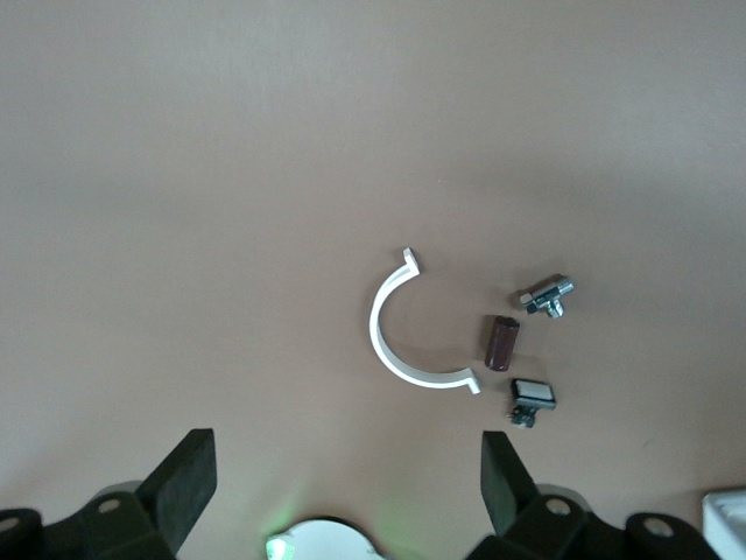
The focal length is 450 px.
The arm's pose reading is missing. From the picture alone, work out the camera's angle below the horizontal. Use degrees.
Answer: 68 deg
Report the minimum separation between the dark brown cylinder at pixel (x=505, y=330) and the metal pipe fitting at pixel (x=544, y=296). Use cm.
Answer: 1.8 centimeters
